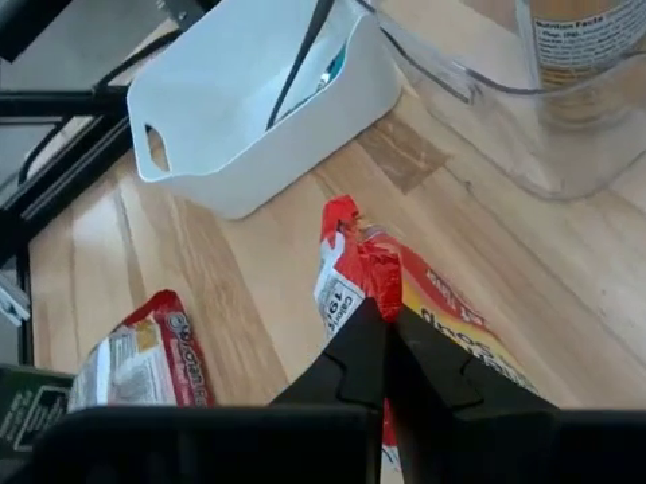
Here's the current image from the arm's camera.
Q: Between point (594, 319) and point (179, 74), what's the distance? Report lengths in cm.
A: ~35.9cm
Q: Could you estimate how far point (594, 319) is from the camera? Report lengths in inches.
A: Maybe 8.2in.
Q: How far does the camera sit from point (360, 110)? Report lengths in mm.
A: Maybe 315mm.
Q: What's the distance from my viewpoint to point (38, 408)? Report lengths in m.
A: 0.323m from the camera.
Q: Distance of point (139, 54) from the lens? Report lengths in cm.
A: Approximately 56.6cm.
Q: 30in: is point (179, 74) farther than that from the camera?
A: Nope.
